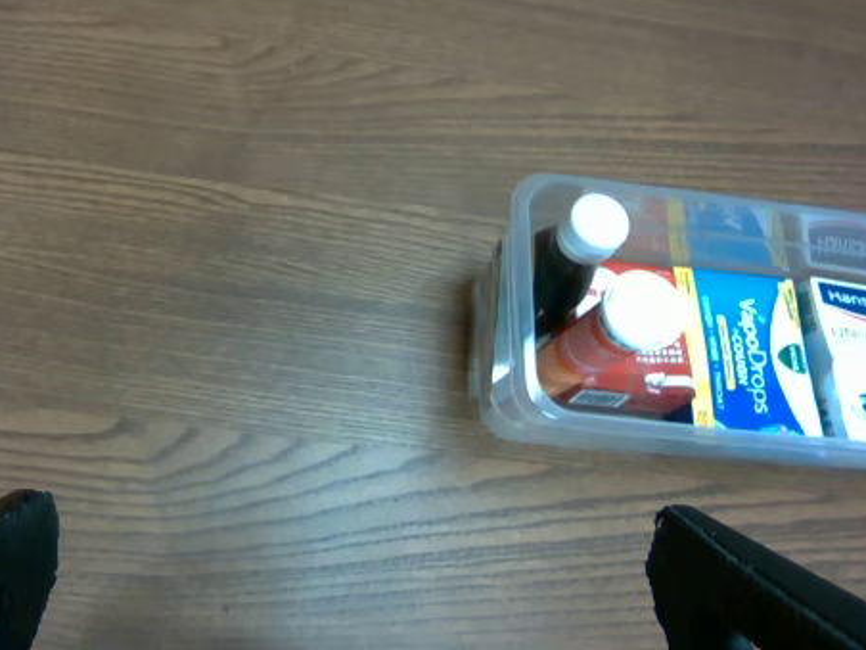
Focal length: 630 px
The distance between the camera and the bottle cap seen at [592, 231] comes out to 297 mm.
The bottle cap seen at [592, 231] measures 34 mm across.
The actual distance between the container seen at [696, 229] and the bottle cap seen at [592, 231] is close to 99 mm.
